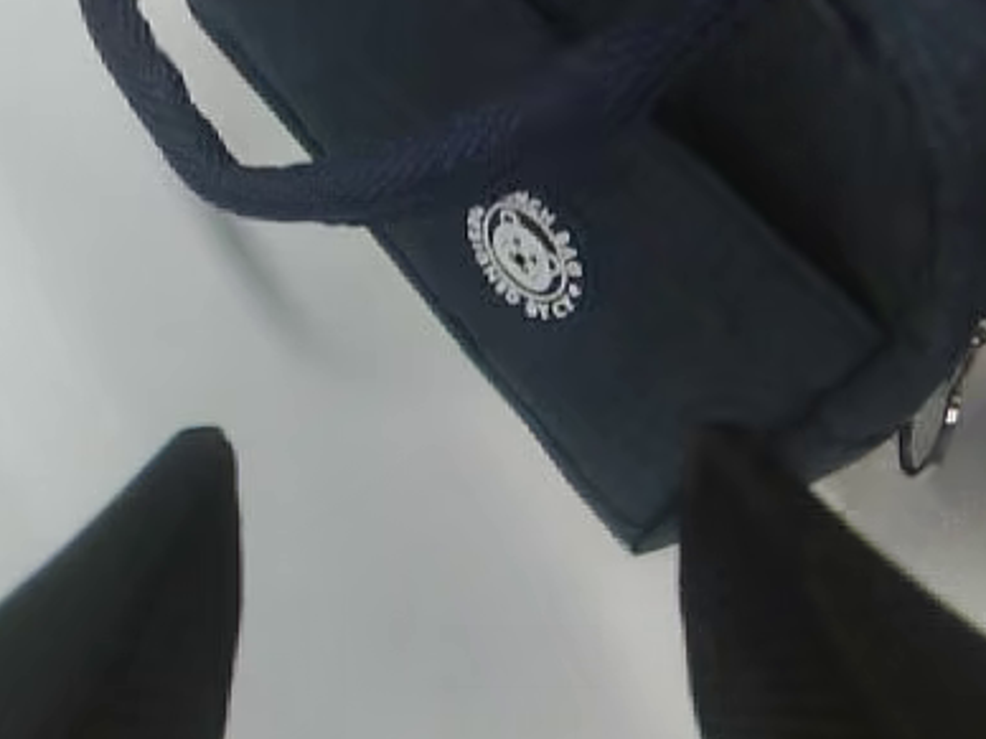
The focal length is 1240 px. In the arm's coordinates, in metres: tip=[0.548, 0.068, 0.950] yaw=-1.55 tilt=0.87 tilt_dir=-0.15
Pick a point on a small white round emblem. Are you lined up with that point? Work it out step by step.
Small white round emblem: at (532, 260)
Where the gripper would land if lowered vertically: (295, 716)
Error right in the image: about 0.038 m
Error up in the image: about 0.083 m
Image right, in the arm's axes = (cos(yaw), sin(yaw)) = (cos(-1.55), sin(-1.55)) = (0.021, -1.000)
Image up, in the arm's axes = (-sin(yaw), cos(yaw)) = (1.000, 0.021)
Move = error right * image right + error up * image up = 0.038 * (0.021, -1.000) + 0.083 * (1.000, 0.021) = (0.084, -0.036) m
Goal = tip + move = (0.548, 0.068) + (0.084, -0.036) = (0.632, 0.032) m
Distance to move = sqrt(0.084^2 + (-0.036)^2) = 0.091 m
Lined up (within 0.02 m)? 0.091 >= 0.02, so no
